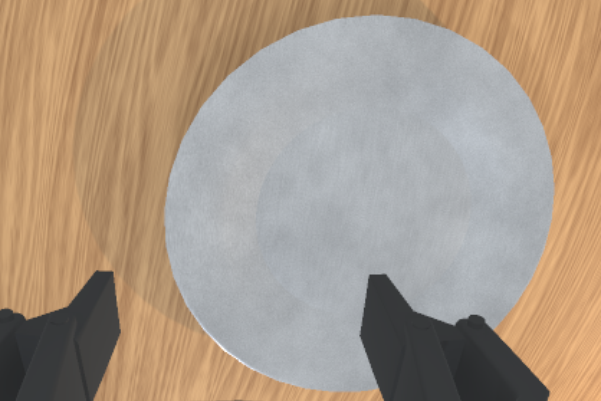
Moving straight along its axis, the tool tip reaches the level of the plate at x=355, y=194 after 12.1 cm.
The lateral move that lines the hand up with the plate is 6.2 cm right.
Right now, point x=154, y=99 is 14.2 cm from the gripper tips.
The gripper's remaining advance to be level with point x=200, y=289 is 10.8 cm.
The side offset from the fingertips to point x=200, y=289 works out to 2.3 cm left.
